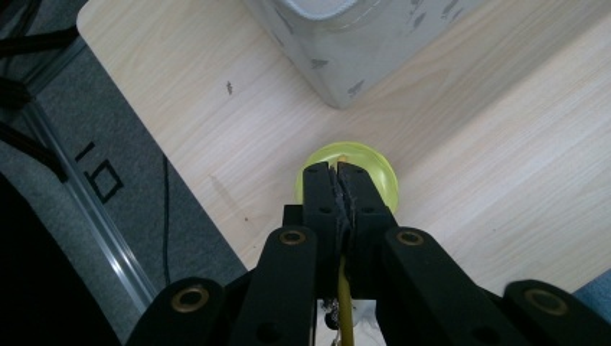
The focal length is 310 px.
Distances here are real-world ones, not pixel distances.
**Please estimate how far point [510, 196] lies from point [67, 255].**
roughly 142 cm

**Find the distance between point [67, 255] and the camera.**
Close to 116 cm.

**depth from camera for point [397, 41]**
24 cm from the camera.

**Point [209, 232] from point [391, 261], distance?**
It comes to 106 cm.

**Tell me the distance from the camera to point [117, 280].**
Approximately 112 cm.

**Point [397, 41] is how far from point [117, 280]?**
approx 126 cm

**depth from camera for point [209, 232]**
About 106 cm from the camera.

